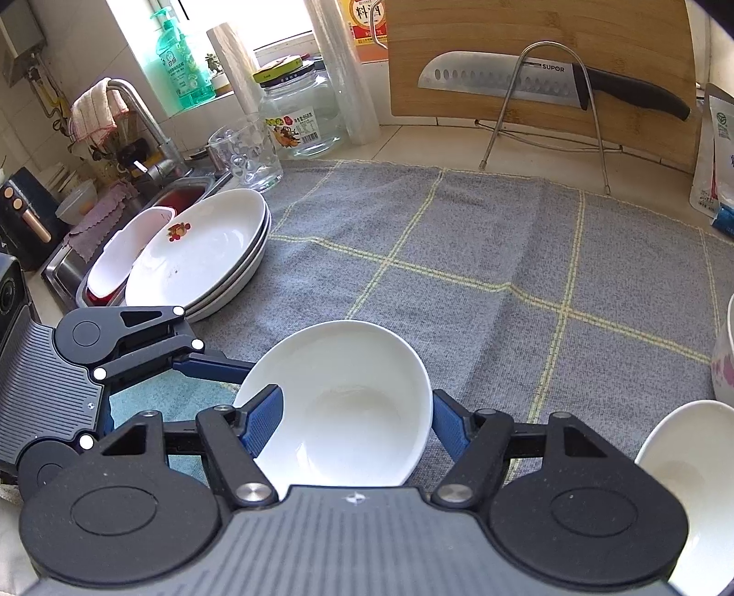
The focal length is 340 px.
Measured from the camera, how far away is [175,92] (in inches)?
24.45

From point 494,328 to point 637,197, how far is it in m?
0.249

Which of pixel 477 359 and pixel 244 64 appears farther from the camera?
pixel 244 64

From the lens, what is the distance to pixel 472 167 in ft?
1.136

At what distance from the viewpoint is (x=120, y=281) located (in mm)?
566

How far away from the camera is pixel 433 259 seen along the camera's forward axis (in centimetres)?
28.0

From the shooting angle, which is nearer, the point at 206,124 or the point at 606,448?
the point at 606,448

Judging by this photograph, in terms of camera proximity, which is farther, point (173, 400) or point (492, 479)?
point (173, 400)

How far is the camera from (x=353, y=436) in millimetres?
156

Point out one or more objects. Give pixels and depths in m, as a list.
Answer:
- sink [191,189]: 0.573 m

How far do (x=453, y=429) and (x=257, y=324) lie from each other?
0.216 m

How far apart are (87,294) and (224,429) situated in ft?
2.033

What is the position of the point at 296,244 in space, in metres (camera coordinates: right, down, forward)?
(-0.059, -0.071, 0.336)

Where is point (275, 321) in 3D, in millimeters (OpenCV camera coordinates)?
(-66, 5, 282)

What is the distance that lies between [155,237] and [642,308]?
507mm

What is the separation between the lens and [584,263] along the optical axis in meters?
0.233

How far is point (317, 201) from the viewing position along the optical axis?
1.225 feet

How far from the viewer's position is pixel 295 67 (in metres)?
0.371
